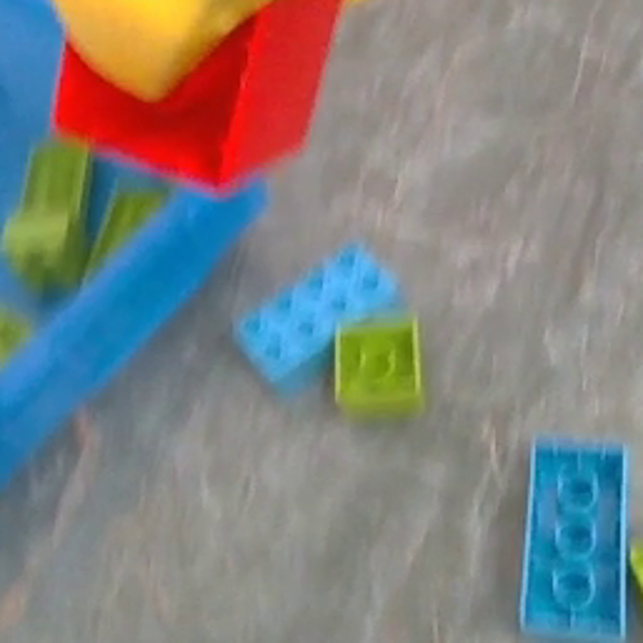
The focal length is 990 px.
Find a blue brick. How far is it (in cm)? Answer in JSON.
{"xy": [571, 589], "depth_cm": 31.4}
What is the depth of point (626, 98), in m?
0.456
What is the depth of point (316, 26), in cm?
17.0
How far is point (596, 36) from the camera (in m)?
0.486
